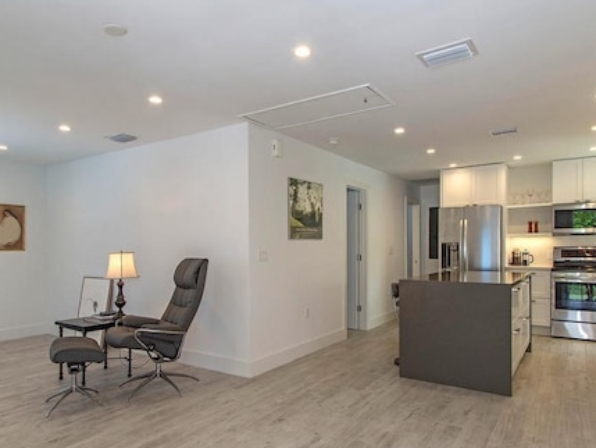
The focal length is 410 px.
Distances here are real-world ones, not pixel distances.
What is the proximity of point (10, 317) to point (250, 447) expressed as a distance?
5.37 metres

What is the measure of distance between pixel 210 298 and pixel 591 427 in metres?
3.56

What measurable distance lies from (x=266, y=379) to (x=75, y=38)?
3.17 metres

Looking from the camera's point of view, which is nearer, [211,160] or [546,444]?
[546,444]

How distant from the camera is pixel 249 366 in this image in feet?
13.5

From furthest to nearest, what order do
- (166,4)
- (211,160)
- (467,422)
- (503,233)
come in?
(503,233) > (211,160) > (467,422) > (166,4)

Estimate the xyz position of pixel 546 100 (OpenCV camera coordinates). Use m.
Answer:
(2.15, -1.04, 3.63)

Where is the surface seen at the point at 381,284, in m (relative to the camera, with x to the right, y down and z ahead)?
(1.42, 1.05, 6.92)

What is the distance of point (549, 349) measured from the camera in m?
5.01

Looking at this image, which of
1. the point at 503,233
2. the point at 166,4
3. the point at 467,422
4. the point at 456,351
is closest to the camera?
the point at 166,4

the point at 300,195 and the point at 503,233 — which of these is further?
the point at 503,233

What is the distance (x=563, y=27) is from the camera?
248 cm

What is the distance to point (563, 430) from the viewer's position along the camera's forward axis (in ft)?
9.03

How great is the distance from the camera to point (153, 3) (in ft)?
7.54

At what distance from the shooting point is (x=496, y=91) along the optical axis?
3407 millimetres

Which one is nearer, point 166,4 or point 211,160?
point 166,4

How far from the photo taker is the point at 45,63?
302 cm

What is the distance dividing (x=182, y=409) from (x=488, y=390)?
2656 mm

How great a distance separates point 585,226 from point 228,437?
5656 mm

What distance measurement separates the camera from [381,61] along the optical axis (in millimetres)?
2949

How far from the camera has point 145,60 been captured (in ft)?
9.69

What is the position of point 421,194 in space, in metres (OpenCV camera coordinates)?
(2.55, -0.58, 8.54)

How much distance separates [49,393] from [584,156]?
7.08 metres
